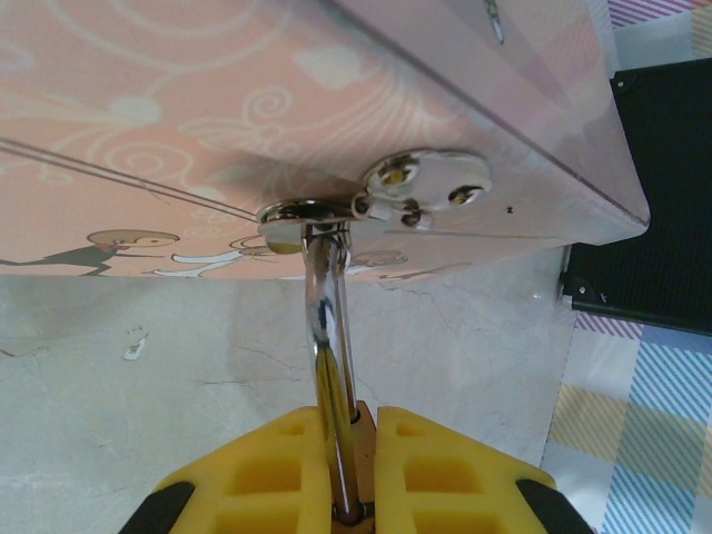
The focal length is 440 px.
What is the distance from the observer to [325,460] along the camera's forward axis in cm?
7.1

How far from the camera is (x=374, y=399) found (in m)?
0.28

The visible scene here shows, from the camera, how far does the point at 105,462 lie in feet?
0.52

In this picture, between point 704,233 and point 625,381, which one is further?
point 625,381

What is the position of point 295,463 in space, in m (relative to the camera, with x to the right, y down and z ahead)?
(-0.009, 0.031, 0.069)

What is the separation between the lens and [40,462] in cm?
14.4

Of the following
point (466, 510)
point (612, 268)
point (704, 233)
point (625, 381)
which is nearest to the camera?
point (466, 510)

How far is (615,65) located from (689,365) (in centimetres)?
42.6

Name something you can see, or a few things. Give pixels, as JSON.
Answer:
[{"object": "hasp", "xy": [428, 187]}]

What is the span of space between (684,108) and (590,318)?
1.044ft

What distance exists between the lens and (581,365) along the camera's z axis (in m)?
0.65

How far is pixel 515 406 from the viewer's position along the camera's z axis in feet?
1.58

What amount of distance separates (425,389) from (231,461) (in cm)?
27.7

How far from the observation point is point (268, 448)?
0.07 meters

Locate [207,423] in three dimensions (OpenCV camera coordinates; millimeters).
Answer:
(-62, 68, 191)

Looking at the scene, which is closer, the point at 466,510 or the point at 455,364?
the point at 466,510

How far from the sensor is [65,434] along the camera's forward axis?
149 millimetres
